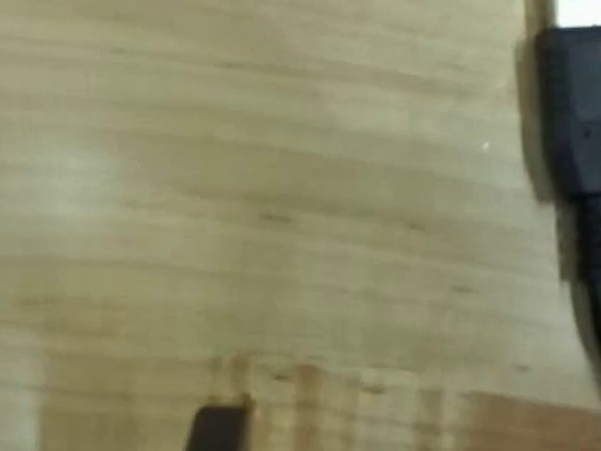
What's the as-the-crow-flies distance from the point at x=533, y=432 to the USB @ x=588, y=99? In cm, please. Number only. 5.9
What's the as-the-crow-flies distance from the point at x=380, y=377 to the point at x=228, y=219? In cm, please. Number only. 3.8
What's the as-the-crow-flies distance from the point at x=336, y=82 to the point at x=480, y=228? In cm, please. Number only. 3.6
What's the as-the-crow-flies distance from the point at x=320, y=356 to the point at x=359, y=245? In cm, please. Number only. 2.1
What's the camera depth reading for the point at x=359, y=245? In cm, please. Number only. 18.8
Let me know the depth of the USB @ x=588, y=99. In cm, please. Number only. 18.5
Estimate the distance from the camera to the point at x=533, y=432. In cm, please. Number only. 18.9
